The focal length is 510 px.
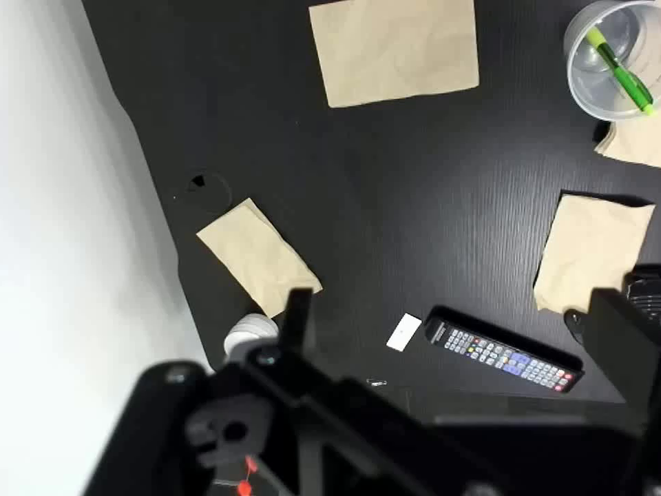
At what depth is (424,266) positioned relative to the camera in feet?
2.177

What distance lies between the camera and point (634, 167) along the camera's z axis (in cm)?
53.5

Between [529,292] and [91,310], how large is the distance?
0.586 meters

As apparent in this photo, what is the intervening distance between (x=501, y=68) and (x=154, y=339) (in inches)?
25.72

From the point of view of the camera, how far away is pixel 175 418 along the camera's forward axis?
0.096 m

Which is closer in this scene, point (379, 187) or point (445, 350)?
point (379, 187)

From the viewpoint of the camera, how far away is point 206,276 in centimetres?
76.0

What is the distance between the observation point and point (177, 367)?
0.354 ft

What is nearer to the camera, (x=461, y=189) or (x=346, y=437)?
(x=346, y=437)

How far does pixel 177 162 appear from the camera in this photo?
2.181 ft

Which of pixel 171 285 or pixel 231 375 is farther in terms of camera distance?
pixel 171 285

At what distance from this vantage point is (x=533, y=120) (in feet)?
1.748

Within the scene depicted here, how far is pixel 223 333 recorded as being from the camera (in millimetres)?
818

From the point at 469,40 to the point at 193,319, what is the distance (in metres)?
0.587

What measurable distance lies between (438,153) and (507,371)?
350mm

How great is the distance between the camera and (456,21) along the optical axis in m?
0.498

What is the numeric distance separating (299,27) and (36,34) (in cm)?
31.2

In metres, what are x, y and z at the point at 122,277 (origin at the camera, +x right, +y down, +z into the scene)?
(-0.305, 0.044, 0.759)

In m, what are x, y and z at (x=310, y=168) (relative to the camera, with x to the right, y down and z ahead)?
(-0.025, -0.098, 0.625)

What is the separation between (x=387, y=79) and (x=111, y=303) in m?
0.497

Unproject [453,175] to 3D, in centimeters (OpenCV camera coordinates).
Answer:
(14.4, -8.5, 58.6)

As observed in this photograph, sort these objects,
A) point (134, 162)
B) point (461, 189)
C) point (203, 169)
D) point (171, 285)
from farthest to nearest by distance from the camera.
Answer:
point (171, 285) → point (134, 162) → point (203, 169) → point (461, 189)

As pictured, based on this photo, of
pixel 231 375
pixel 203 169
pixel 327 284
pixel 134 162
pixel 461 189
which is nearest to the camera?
pixel 231 375
